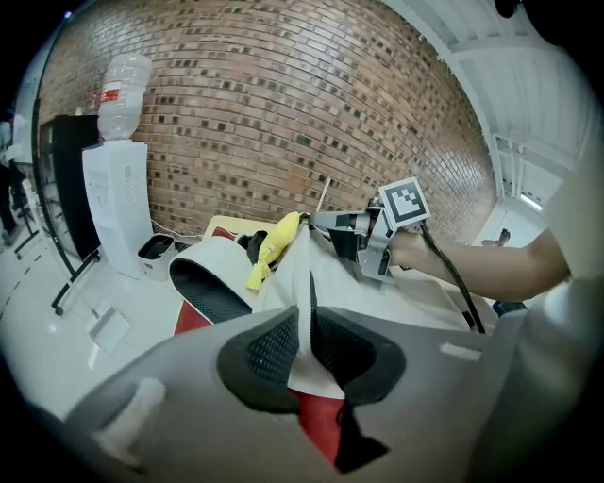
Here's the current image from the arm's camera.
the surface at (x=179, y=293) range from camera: 0.141 m
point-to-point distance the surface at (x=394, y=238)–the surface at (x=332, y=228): 0.099 m
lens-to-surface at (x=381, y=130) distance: 0.779 m
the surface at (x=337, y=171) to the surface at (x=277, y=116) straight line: 0.505 m
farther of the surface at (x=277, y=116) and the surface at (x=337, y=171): the surface at (x=337, y=171)
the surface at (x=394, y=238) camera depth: 0.199 m
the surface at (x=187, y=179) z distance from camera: 0.728 m
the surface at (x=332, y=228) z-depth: 0.234 m
